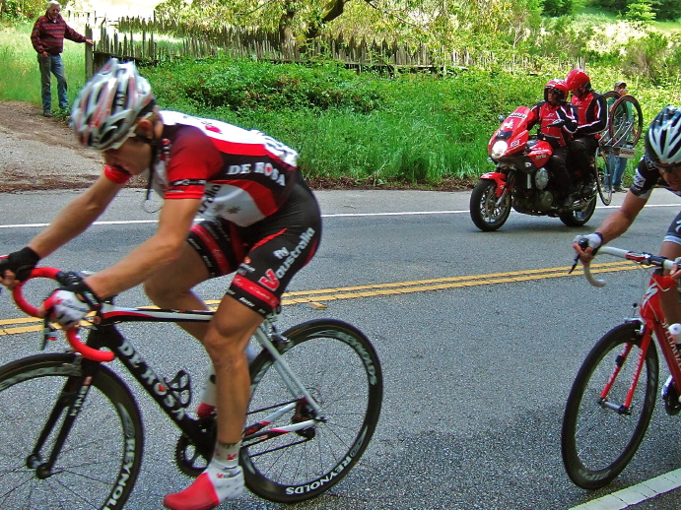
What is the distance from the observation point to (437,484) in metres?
4.24

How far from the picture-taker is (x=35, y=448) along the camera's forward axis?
334 centimetres

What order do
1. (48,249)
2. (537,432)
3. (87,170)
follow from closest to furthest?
(48,249) < (537,432) < (87,170)

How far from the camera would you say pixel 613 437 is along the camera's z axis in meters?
4.35

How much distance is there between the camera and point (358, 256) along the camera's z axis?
8985 millimetres

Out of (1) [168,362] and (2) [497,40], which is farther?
(2) [497,40]

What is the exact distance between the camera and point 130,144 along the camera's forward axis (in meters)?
3.29

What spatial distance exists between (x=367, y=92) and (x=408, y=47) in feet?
15.5

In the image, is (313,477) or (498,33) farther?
(498,33)

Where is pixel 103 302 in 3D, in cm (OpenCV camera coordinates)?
(-86, 17, 315)

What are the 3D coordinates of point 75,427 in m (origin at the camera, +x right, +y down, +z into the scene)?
(-1.02, 0.67, 3.34)

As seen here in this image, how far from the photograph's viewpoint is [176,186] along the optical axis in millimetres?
3242

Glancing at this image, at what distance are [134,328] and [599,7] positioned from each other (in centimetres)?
6613

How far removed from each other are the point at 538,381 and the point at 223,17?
64.0 ft

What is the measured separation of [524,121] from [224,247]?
781 cm

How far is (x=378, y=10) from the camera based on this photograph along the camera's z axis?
23751 millimetres

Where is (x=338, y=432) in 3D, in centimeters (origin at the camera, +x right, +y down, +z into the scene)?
(-1, 86, 417)

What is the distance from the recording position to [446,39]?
23912 millimetres

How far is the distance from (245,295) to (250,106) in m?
14.4

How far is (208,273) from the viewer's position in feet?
12.5

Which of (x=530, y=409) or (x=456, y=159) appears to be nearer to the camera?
(x=530, y=409)

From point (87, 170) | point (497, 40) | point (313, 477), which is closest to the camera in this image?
point (313, 477)

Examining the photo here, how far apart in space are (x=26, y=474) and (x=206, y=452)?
28.3 inches
